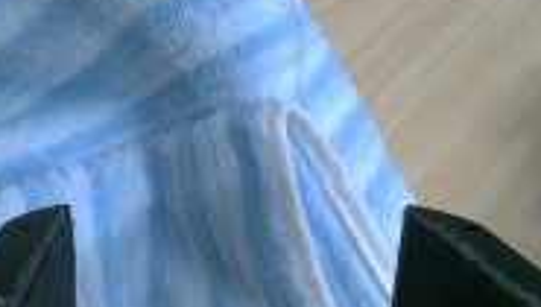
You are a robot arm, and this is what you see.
* **pixel [45, 141] z-depth:** 17.2 centimetres.
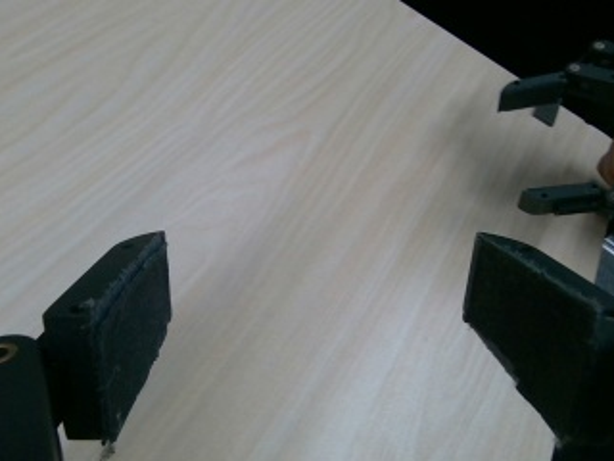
* **pixel [119, 344] z-depth:** 7.0 centimetres.
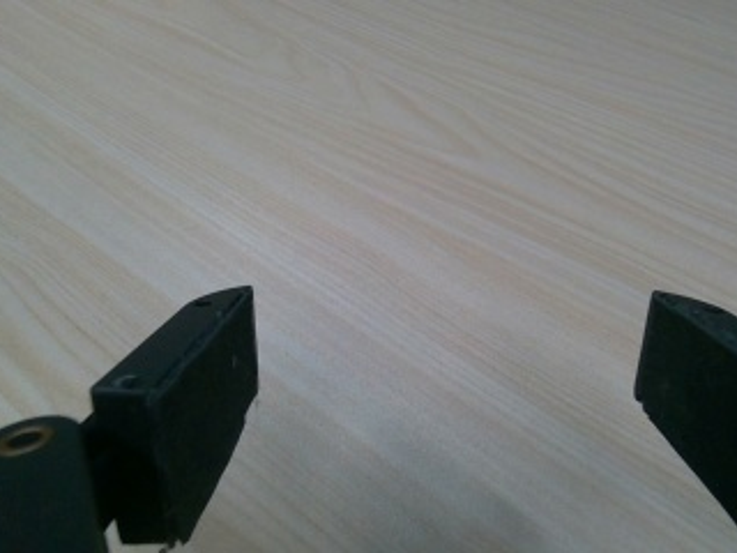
* **pixel [199, 173] z-depth:** 19.7 centimetres.
